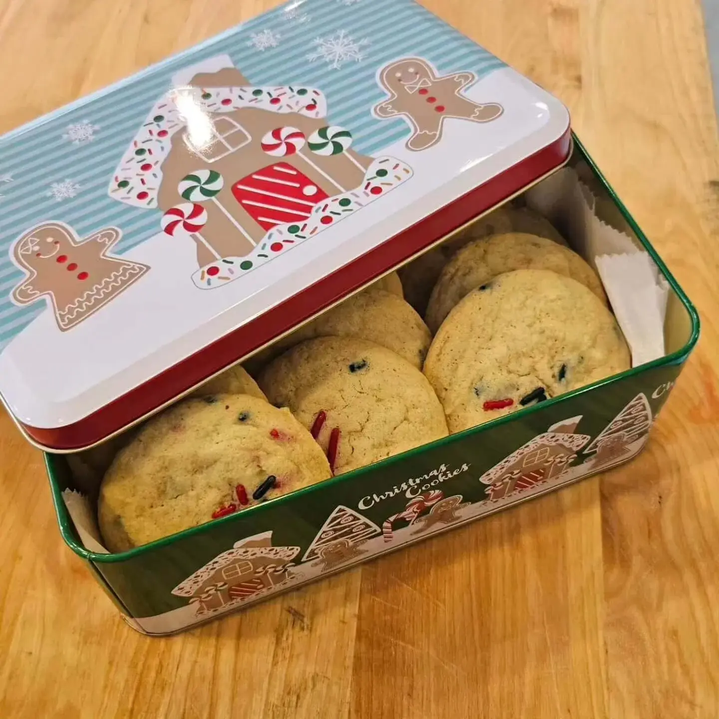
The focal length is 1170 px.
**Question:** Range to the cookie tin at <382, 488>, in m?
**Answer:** The range from the camera to the cookie tin at <382, 488> is 0.376 m.

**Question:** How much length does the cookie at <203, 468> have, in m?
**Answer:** Tip to tip, the cookie at <203, 468> measures about 0.072 m.

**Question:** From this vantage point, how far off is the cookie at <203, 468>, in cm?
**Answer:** Measured from the camera, the cookie at <203, 468> is 38.3 cm away.

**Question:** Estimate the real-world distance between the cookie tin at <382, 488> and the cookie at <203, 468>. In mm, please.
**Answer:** The distance separating the cookie tin at <382, 488> and the cookie at <203, 468> is roughly 59 mm.

